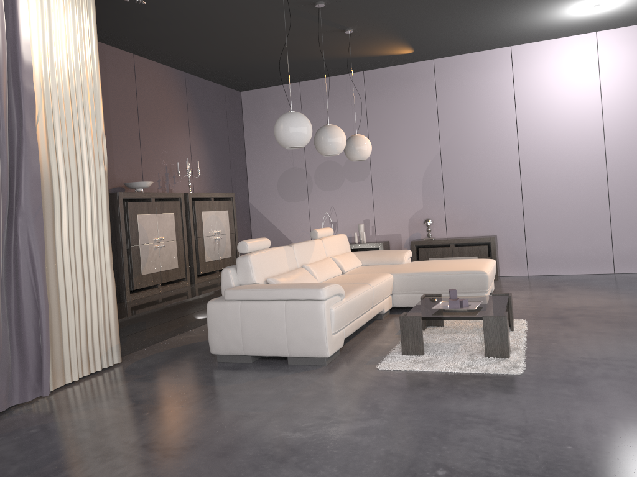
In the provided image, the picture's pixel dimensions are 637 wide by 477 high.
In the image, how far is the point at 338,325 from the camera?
3832 millimetres

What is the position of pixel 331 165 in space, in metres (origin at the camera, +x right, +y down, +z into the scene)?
(0.20, -0.67, 8.10)

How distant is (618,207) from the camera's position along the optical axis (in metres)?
6.76

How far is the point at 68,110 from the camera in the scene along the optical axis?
3.86 meters

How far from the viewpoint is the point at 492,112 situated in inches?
286

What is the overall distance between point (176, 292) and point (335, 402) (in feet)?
10.7

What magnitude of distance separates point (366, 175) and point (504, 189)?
190 cm

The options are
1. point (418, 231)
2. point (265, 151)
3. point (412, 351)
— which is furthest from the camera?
point (265, 151)

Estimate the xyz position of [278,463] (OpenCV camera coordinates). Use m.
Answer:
(-0.17, 1.06, 2.31)

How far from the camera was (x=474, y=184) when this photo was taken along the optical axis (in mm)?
7372

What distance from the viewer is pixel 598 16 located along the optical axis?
6206mm

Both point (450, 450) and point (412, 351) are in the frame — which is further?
point (412, 351)

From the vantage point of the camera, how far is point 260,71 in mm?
7500

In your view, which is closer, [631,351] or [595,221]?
[631,351]

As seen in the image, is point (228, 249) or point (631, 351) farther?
point (228, 249)

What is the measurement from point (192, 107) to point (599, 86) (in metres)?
5.18

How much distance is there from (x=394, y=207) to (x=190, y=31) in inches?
144

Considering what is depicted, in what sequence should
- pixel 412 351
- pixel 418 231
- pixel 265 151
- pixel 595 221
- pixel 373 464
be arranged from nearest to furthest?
pixel 373 464 < pixel 412 351 < pixel 595 221 < pixel 418 231 < pixel 265 151

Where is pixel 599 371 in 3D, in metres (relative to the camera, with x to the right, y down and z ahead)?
(1.61, 0.92, 3.17)

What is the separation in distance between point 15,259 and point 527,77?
6228mm

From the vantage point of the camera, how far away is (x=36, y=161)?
11.1 ft

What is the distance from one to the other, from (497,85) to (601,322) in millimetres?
3834

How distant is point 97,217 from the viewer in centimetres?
403
